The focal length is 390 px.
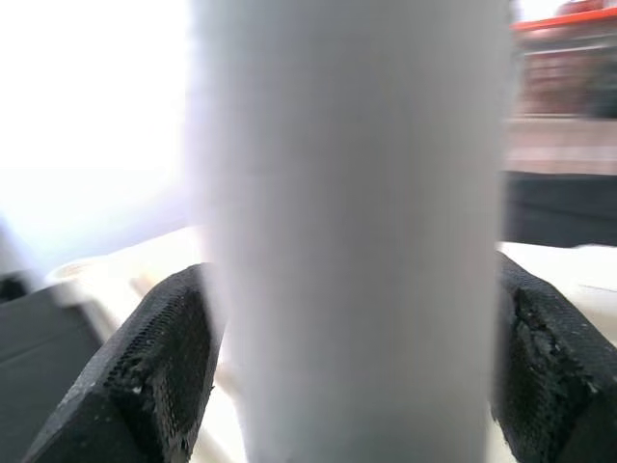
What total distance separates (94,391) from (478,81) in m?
0.066

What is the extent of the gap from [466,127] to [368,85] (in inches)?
0.55

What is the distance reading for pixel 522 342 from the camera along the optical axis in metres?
0.064

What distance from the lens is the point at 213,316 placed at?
0.077m

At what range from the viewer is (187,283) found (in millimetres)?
76

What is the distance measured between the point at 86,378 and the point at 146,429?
12 millimetres

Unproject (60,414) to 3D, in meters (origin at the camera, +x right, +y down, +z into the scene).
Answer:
(-0.034, 0.026, 0.053)

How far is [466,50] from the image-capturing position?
0.151 feet

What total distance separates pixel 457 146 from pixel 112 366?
5.9 cm

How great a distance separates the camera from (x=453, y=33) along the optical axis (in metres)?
0.045

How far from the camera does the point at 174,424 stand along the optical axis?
0.065m

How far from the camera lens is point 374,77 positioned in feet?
0.144

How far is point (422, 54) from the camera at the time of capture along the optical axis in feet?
0.145

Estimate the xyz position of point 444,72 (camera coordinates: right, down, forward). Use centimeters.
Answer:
(1.6, -1.8, 4.5)

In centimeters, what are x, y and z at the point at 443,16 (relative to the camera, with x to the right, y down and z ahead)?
(1.5, -2.4, 4.4)

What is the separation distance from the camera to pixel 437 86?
0.046 metres
